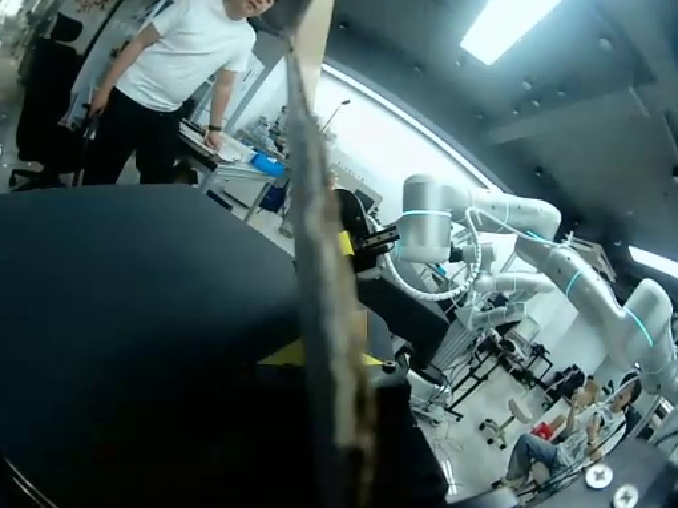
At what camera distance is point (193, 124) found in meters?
1.659

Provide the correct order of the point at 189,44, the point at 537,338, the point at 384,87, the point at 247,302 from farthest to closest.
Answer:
the point at 537,338 > the point at 384,87 > the point at 189,44 > the point at 247,302

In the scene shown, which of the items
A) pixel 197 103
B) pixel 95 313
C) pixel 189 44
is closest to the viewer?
pixel 95 313

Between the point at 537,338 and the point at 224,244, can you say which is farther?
the point at 537,338

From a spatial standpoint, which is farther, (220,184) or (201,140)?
(220,184)

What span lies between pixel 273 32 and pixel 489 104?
11.868 ft

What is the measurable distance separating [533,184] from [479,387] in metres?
3.495

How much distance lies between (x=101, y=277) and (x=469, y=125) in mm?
4861

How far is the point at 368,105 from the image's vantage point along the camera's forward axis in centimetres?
437.3

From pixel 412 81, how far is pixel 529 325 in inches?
186.63

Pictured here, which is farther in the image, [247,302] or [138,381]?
[247,302]

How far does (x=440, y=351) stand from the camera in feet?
6.111

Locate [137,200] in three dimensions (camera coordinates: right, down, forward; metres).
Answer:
(-0.396, -0.103, 0.441)

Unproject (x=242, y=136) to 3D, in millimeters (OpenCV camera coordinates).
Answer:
(-1574, -1943, 4132)

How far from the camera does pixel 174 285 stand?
1.115ft

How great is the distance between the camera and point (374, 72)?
12.275 ft

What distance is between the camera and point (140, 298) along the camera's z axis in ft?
0.896

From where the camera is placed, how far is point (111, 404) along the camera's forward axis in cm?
14.7

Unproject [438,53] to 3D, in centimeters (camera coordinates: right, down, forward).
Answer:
(144.3, -273.5, 297.3)

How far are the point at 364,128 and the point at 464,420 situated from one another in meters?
4.446

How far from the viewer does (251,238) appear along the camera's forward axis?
671 millimetres

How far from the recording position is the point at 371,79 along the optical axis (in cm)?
377.4

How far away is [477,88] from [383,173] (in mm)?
2158
